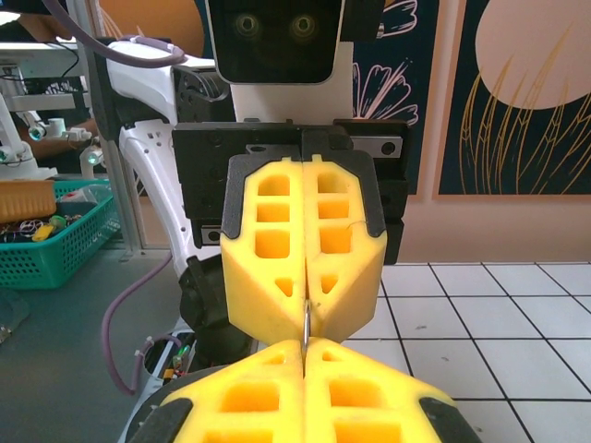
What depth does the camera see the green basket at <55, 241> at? 23.2 inches
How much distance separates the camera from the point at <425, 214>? 28.8 inches
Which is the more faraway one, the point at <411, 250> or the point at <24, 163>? the point at <24, 163>
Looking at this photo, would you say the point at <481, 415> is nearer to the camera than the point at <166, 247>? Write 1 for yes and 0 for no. 1
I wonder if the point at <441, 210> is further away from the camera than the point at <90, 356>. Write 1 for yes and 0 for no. 1
